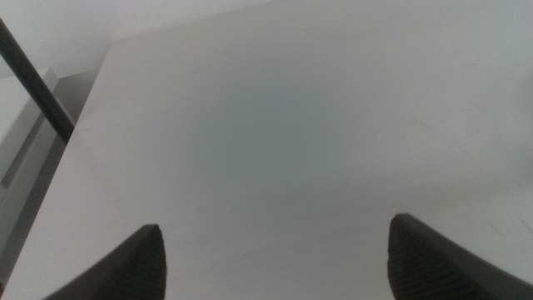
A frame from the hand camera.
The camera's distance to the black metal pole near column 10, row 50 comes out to fourteen inches.
